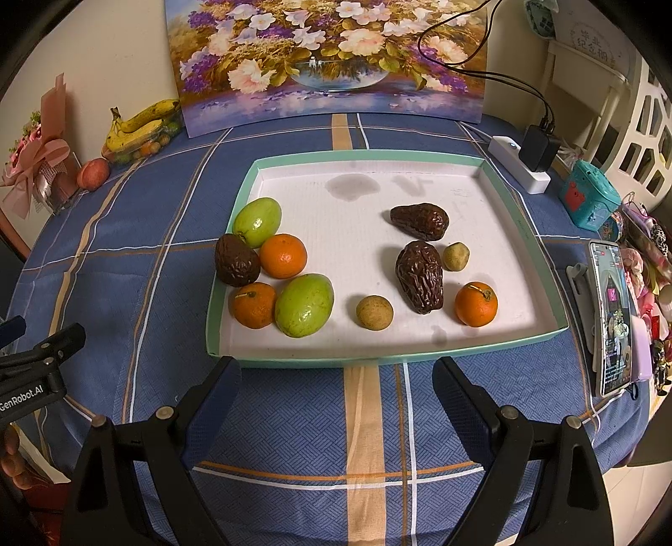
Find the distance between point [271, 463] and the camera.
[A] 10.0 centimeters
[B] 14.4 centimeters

B

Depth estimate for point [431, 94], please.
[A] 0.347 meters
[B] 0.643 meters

A

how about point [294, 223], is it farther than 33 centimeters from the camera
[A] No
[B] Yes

A

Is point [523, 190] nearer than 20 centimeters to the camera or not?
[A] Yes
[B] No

B

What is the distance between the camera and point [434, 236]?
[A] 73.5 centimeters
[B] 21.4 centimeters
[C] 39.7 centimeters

B

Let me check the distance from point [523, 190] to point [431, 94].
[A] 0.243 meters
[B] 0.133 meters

A

